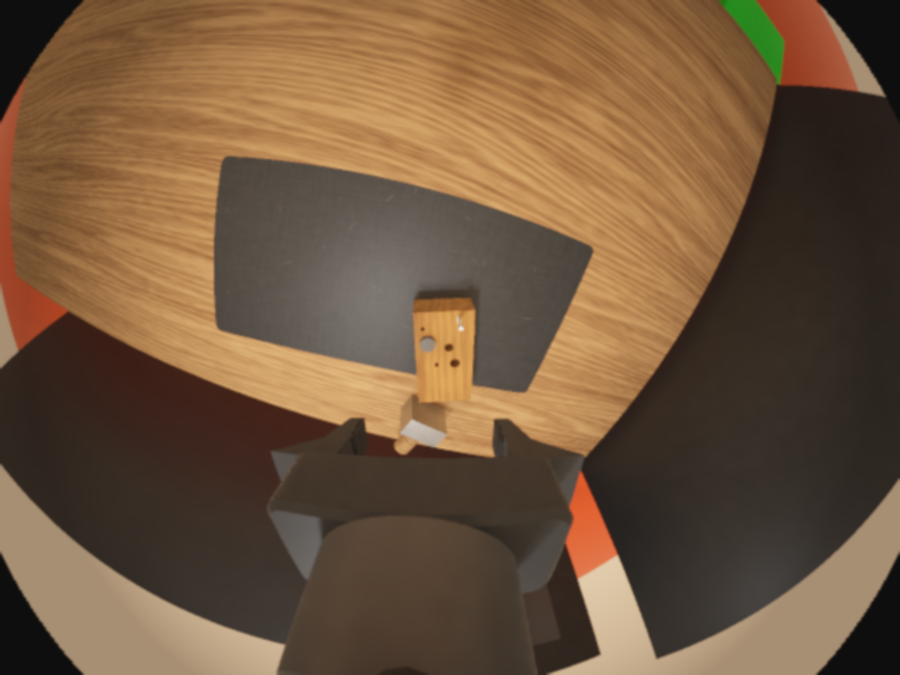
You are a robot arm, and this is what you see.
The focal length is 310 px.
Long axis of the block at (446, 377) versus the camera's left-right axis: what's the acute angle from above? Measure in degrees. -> 90
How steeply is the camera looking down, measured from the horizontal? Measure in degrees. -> 60
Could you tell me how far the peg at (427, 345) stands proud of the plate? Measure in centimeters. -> 0.8
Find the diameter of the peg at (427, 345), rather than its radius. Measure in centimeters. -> 2.3
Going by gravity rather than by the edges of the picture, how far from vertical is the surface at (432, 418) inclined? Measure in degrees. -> 0
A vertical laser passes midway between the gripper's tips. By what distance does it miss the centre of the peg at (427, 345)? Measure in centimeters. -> 11.1
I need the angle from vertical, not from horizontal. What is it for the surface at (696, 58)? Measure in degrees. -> 90
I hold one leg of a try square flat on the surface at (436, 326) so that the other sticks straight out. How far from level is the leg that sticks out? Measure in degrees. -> 90
